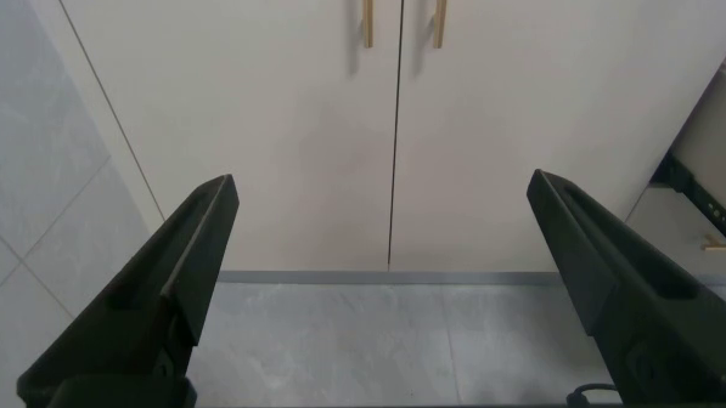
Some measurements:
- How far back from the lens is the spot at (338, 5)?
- 47.4 cm.
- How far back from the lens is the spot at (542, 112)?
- 56.8 cm.
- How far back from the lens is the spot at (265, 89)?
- 55.1 cm.
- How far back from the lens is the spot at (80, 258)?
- 56.1 cm.
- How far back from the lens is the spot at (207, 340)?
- 82.0 cm.
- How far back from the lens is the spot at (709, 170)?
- 55.1 cm.
